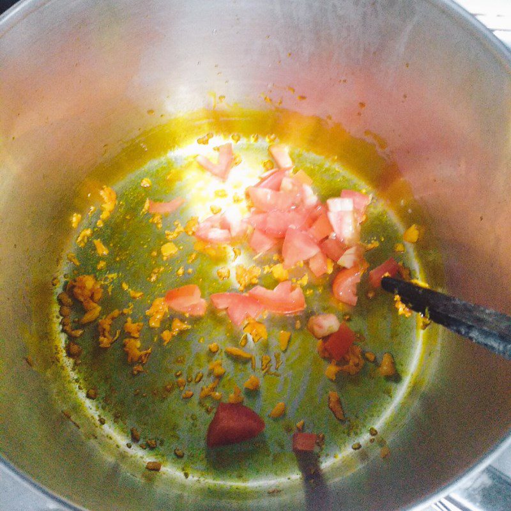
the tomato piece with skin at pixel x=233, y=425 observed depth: 31.1 cm.
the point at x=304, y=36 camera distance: 34.0 cm.
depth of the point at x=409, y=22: 31.3 cm.
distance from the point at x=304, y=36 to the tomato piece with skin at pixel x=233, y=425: 18.8 cm.
